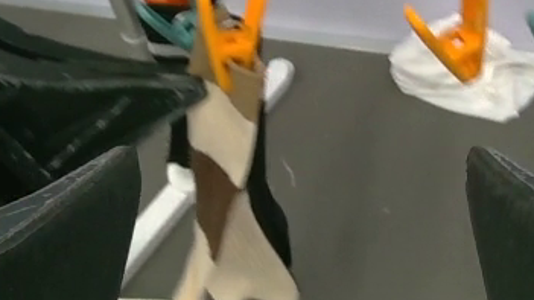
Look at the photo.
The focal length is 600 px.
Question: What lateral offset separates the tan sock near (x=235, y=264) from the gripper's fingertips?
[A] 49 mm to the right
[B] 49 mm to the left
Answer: B

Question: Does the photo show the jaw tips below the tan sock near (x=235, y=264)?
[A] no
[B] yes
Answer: A

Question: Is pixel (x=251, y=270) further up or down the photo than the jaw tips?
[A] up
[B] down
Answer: B

